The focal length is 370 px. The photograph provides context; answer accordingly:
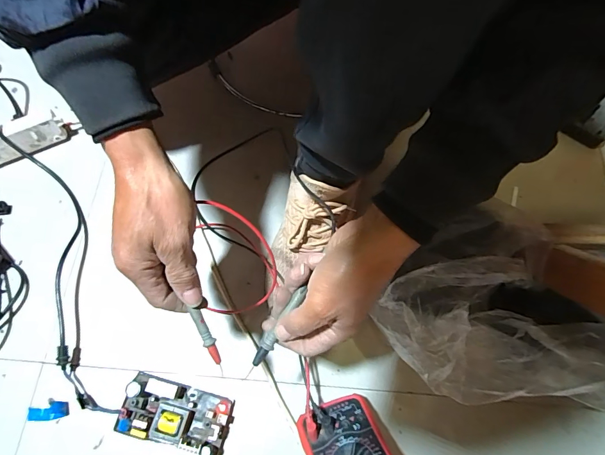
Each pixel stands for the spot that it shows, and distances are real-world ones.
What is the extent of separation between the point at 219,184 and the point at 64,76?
0.308 meters

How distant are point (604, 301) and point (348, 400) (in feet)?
0.906

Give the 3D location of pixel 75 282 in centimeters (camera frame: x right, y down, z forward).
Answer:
(-31.2, 7.6, 49.6)

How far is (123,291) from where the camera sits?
20.92 inches

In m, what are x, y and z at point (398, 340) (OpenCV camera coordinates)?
(0.101, 0.119, 0.385)

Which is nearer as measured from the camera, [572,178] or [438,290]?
[438,290]

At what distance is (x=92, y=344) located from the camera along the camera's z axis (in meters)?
0.478

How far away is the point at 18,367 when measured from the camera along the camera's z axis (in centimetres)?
44.8

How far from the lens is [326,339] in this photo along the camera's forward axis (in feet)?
1.054

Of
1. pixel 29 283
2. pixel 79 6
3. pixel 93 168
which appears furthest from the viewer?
pixel 93 168

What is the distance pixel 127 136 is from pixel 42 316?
349mm

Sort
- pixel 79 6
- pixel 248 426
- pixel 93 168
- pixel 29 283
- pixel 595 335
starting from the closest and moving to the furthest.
pixel 79 6 → pixel 595 335 → pixel 248 426 → pixel 29 283 → pixel 93 168

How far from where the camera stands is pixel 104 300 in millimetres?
511

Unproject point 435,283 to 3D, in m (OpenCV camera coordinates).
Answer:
(0.150, 0.064, 0.418)

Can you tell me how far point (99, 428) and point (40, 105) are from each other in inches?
20.53

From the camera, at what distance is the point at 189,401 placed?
1.431 ft

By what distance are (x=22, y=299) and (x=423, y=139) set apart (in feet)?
1.756

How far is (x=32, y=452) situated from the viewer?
1.360 feet

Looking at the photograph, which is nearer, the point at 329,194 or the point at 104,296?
the point at 329,194

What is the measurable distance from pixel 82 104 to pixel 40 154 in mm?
387

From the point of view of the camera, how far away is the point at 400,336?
1.248 ft

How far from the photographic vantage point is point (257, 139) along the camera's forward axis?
1.934 feet

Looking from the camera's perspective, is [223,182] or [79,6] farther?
[223,182]
